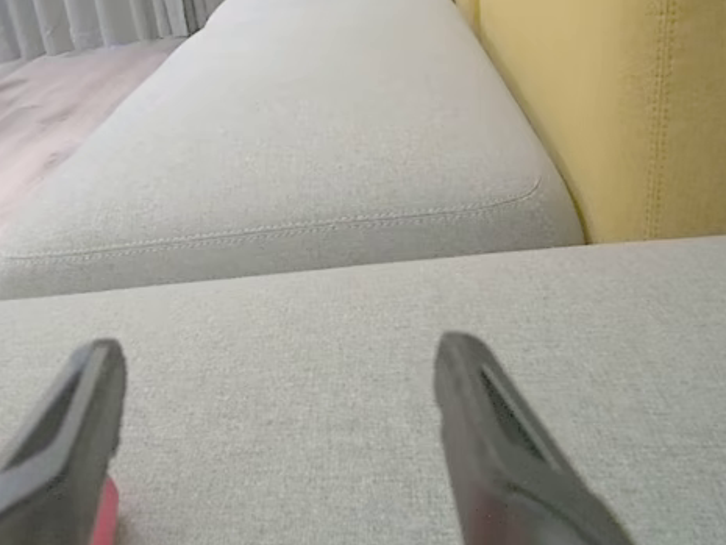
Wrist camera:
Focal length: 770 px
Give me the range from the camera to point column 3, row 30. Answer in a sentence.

Looking through the camera, point column 3, row 30 is about 149.5 in away.

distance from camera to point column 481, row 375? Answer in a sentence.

Point column 481, row 375 sits 4.0 in from the camera.

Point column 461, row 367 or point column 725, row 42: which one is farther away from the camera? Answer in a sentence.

For point column 461, row 367 versus point column 725, row 42, the deeper object is point column 725, row 42.

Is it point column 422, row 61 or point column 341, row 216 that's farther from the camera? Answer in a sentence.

Of point column 422, row 61 and point column 341, row 216, the one sitting further away is point column 422, row 61.

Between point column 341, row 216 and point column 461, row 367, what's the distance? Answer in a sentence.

A string stretched from point column 341, row 216 to point column 461, row 367 would measure 22.6 in.

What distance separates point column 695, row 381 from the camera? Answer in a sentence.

Point column 695, row 381 appears at a camera distance of 13.6 in.

